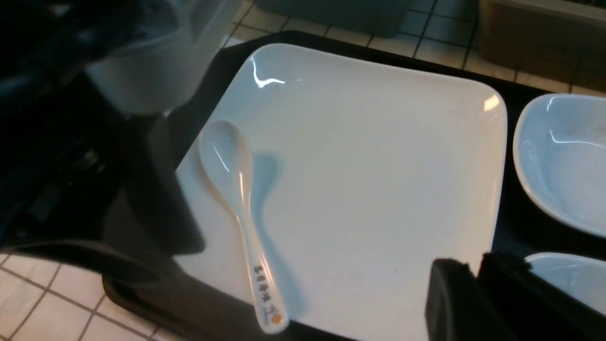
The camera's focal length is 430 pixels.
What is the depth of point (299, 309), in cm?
30.2
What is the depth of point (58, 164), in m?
0.130
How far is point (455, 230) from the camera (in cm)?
32.9
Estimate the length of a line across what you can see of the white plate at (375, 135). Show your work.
Actual size ≈ 19.3 cm
Edges: (254, 178), (494, 225)
Apparent size = √((494 - 254)² + (225 - 178)²) = 245 px
